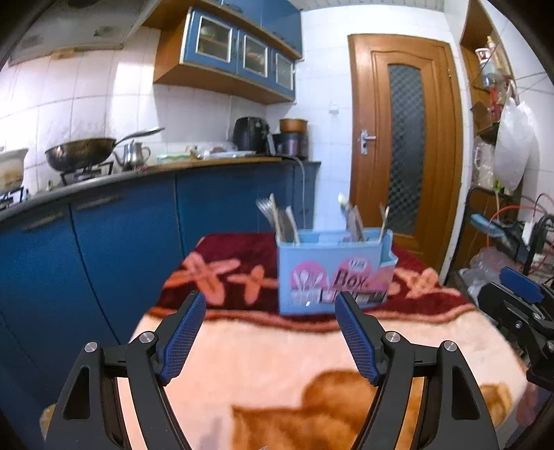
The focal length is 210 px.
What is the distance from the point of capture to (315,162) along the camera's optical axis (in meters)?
1.531

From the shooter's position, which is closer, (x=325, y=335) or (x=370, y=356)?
(x=370, y=356)

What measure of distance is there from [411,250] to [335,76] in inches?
57.29

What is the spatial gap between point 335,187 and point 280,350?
1546mm

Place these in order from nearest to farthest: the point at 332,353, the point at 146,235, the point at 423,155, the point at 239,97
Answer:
the point at 332,353, the point at 146,235, the point at 423,155, the point at 239,97

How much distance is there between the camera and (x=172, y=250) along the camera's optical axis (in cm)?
72.0

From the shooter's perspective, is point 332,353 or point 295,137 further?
point 295,137

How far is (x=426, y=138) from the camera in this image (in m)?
1.065

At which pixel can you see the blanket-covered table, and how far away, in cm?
[277,363], 21.5 cm

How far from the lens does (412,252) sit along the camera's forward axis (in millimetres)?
1356

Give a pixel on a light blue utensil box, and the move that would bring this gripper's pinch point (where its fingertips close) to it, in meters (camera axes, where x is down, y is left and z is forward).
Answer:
(334, 273), offset (0.016, -0.086, 0.152)

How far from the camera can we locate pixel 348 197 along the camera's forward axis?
1.568 meters

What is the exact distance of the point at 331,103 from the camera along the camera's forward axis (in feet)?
4.530

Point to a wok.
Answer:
(83, 158)

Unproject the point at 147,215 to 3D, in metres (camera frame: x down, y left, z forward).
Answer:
(-0.069, 0.403, 0.606)

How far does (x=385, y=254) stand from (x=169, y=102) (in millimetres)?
1308

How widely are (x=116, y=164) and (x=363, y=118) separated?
1.540 meters

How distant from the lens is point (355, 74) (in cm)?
113.9

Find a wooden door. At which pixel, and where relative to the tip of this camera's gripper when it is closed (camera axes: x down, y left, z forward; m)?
(405,145), offset (-0.658, -0.912, 1.031)

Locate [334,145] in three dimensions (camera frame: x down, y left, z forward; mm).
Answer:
(-700, -482, 1493)

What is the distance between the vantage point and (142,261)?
0.620m
